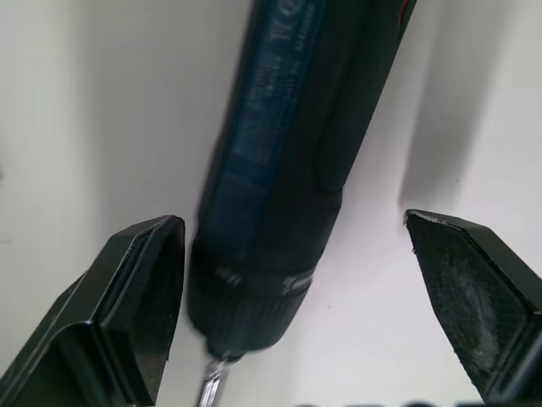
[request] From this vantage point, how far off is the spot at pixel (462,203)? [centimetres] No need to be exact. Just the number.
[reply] 10
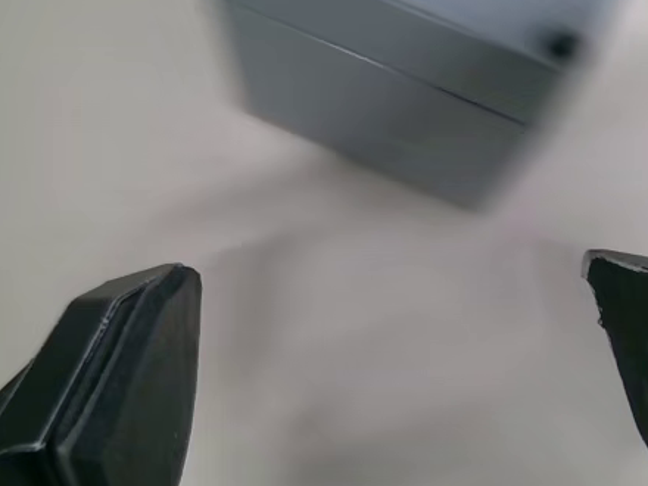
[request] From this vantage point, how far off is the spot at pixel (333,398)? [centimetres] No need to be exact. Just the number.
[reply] 12
